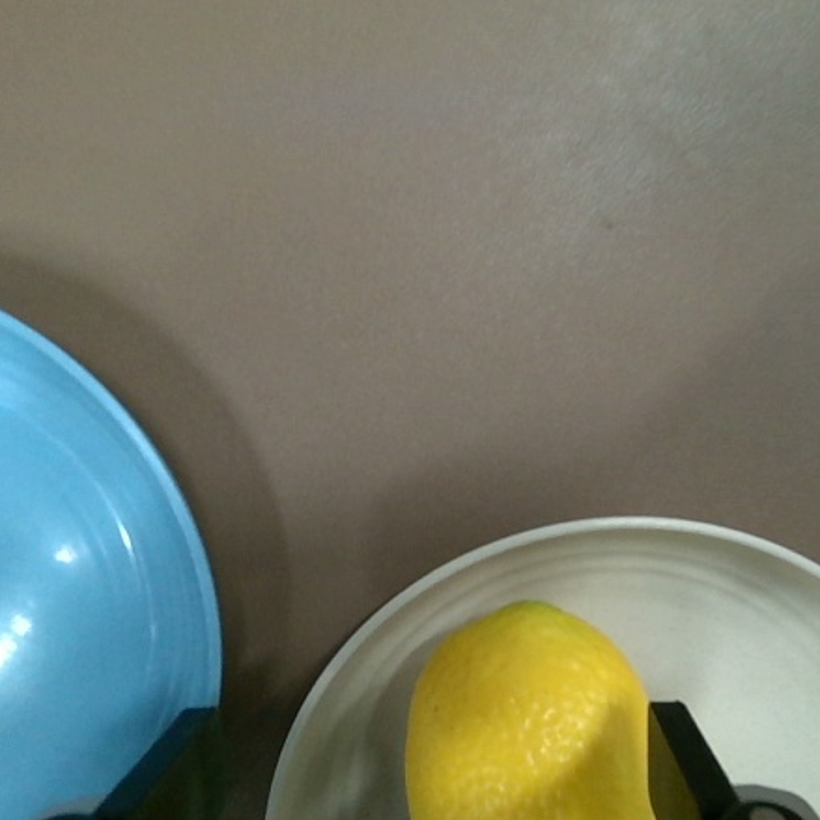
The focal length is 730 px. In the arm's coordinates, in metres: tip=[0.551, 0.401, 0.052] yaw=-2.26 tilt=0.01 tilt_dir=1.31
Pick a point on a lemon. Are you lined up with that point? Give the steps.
Lemon: pixel (527, 757)
Going straight down, the gripper lands at: (437, 714)
Error right in the picture ≈ 0.020 m
Error up in the picture ≈ -0.005 m
Picture right, in the arm's axes = (cos(yaw), sin(yaw)) = (cos(-2.26), sin(-2.26)) = (-0.636, -0.772)
Picture up, in the arm's axes = (-sin(yaw), cos(yaw)) = (0.772, -0.636)
Move = error right × picture right + error up × picture up = 0.020 × (-0.636, -0.772) + (-0.005) × (0.772, -0.636) = (-0.017, -0.012) m
Goal = tip + move = (0.551, 0.401) + (-0.017, -0.012) = (0.534, 0.389) m
Length of the move = √((-0.017)² + (-0.012)²) = 0.021 m
Lined up (within 0.02 m)? 0.021 ≥ 0.02, so no
